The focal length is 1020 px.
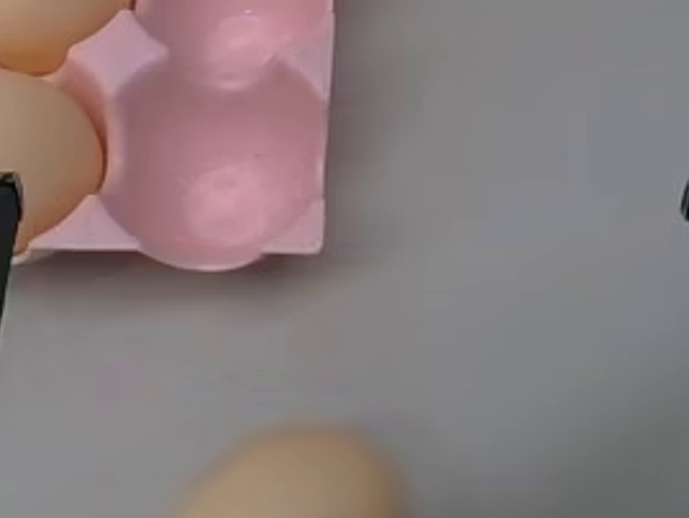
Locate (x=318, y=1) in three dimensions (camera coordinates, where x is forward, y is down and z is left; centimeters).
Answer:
(22.7, -5.9, 0.6)

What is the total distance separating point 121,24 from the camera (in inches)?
8.28

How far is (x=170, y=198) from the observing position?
218 mm

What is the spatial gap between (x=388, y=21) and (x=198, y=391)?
0.11 meters

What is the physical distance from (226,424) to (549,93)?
10.6cm

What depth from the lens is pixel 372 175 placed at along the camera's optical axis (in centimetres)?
22.8

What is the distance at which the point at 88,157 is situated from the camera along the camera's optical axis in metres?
0.20

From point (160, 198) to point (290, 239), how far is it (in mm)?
40

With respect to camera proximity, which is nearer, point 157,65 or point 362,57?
point 157,65

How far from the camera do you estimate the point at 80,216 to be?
192 mm

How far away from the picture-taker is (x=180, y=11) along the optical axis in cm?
23.3

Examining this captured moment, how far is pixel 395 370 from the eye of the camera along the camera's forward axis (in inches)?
7.92

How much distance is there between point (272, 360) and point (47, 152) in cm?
6.1

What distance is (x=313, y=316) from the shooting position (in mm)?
210

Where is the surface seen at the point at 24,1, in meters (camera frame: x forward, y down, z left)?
(0.205, -0.055, 0.068)

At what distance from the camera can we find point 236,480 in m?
0.16

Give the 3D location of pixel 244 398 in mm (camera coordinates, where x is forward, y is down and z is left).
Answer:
(201, 27, 20)

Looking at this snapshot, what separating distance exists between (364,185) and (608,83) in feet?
0.20

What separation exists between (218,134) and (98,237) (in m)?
0.04
